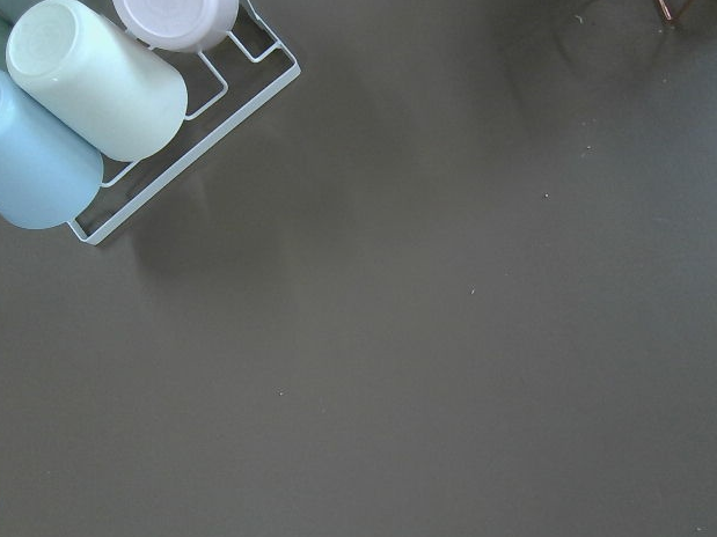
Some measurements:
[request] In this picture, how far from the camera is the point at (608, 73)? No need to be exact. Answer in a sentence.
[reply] The image puts the point at (608, 73) at a depth of 414 mm.
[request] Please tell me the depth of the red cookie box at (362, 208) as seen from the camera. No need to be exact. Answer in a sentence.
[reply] No red cookie box in view, so I can't say.
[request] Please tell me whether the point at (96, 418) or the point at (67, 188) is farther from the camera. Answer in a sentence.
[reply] Between the point at (96, 418) and the point at (67, 188), the greater distance from the camera belongs to the point at (96, 418).
